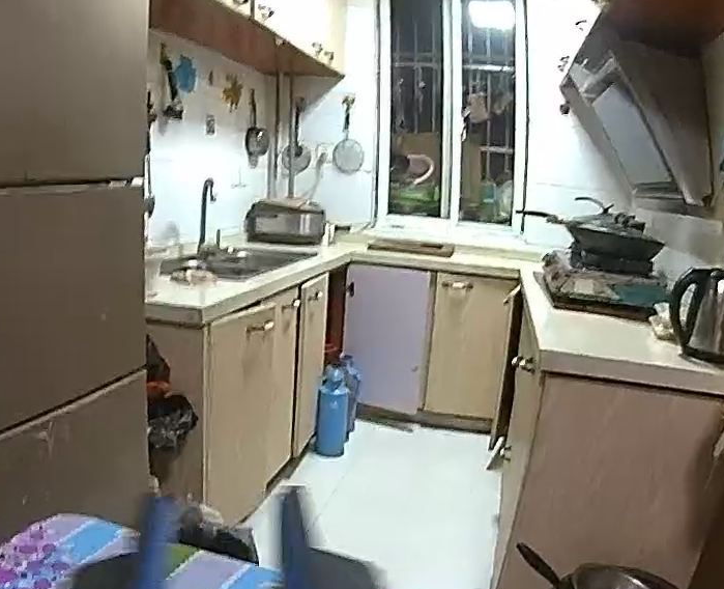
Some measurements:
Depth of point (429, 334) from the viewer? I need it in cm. That's 287.1 cm.
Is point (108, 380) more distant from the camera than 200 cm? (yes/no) no
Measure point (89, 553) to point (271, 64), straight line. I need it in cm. It's about 265.3 cm.
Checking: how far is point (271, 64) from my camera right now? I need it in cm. Somewhere near 287.1 cm.
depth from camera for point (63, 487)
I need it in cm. Point (63, 487) sits about 91.1 cm away.
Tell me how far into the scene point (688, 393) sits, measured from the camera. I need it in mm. That's 1280 mm.
